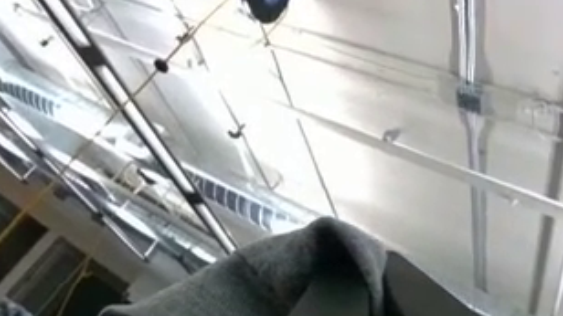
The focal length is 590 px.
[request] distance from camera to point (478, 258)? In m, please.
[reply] 3.35 m.
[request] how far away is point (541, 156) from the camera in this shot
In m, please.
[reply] 2.43 m.
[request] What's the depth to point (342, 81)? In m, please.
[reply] 3.01 m.
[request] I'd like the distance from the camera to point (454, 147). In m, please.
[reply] 2.78 m.
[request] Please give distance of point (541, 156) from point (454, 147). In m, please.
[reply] 0.45 m.
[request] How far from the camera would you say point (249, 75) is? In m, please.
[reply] 3.55 m.
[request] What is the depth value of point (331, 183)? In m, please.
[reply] 3.87 m.
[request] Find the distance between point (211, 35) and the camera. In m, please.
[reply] 3.50 m.
